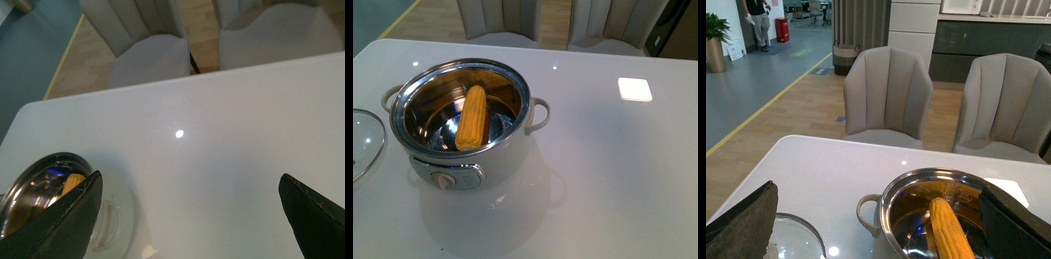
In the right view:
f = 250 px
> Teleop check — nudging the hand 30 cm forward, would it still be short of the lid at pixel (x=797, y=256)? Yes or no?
no
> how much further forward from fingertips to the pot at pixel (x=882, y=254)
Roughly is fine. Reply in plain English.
Roughly 15 cm.
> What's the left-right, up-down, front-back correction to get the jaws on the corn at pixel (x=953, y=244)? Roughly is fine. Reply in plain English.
You'd move 15 cm to the right, 26 cm down and 17 cm forward.
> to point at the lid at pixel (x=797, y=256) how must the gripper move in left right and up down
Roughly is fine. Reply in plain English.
Shift 12 cm to the left and 35 cm down.
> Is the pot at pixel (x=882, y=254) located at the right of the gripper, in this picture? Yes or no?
yes
